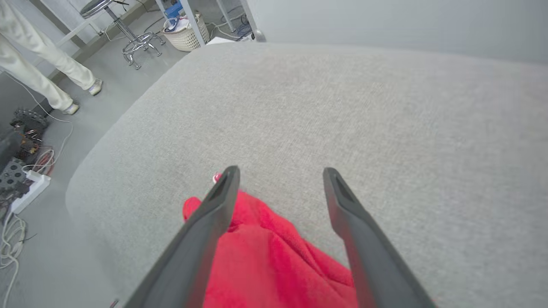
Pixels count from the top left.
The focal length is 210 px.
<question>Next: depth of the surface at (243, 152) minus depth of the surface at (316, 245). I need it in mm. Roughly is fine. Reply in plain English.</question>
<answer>The surface at (243, 152) is 87 mm farther back.</answer>
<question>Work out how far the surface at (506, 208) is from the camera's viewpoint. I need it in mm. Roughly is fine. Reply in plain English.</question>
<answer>It's 161 mm away.</answer>
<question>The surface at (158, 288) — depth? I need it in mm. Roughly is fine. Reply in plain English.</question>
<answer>Estimated at 52 mm.</answer>
